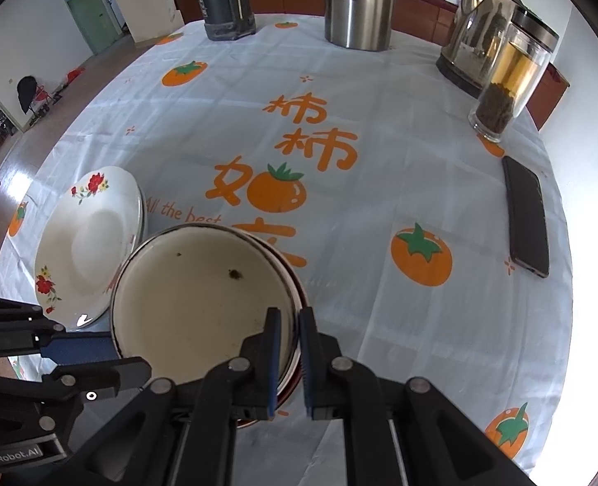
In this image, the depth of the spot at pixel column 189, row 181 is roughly 24.7 centimetres.
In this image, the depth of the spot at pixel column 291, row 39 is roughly 38.2 centimetres.
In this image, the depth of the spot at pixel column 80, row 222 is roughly 21.4 centimetres.
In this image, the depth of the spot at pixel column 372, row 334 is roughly 18.4 centimetres.
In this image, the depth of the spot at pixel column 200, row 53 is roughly 38.8 centimetres.
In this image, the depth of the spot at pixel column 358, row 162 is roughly 24.7 centimetres.
